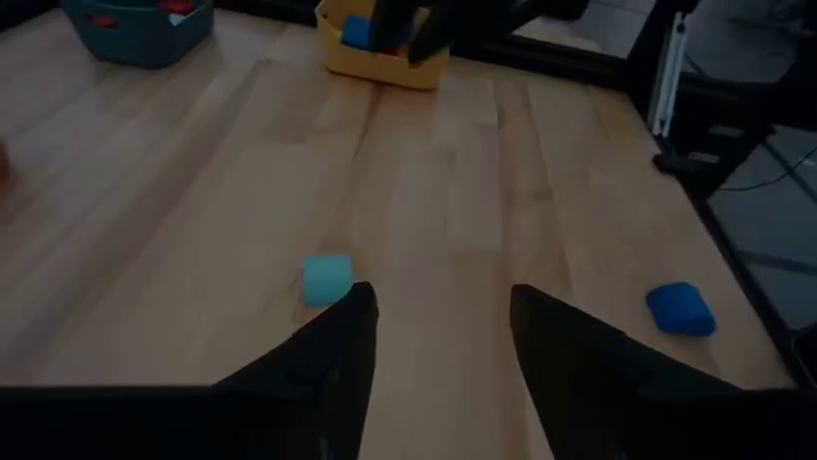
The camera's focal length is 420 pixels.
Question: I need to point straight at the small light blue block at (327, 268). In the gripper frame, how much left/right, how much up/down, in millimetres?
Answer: It's 63 mm left and 52 mm down.

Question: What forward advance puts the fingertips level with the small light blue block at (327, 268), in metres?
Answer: Close to 0.137 m.

